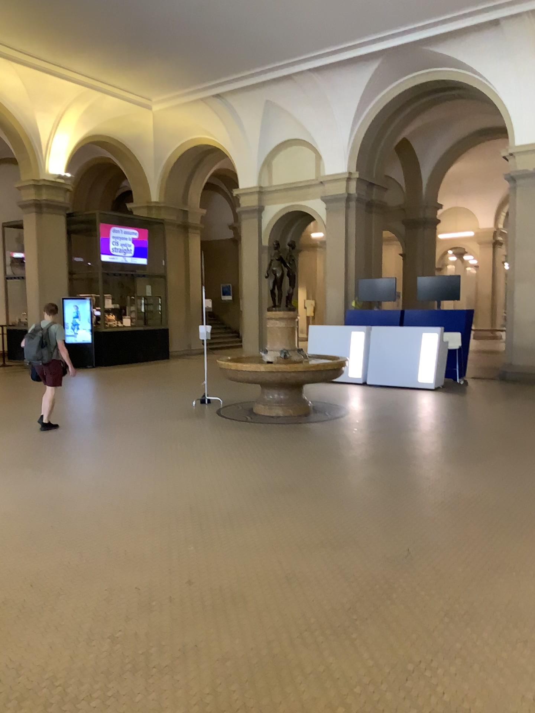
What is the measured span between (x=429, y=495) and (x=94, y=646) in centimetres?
287

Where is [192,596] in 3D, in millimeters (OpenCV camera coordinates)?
(-401, 1340, 3203)

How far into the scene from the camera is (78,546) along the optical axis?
3.85 m

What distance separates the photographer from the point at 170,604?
3.12m

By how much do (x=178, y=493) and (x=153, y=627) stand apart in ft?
6.39

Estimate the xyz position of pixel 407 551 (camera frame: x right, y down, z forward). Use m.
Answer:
(0.89, 1.28, 3.74)

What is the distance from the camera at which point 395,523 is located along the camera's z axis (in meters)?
4.19

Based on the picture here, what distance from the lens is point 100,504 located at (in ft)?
15.0

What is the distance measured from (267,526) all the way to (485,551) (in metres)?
1.44

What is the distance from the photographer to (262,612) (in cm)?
303

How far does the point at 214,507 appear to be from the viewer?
4543 mm

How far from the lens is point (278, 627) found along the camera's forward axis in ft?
9.50

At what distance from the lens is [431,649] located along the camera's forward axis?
8.86 ft

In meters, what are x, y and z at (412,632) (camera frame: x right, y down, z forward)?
(0.70, 1.36, 2.84)

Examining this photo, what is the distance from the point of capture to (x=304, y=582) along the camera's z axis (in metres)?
3.36
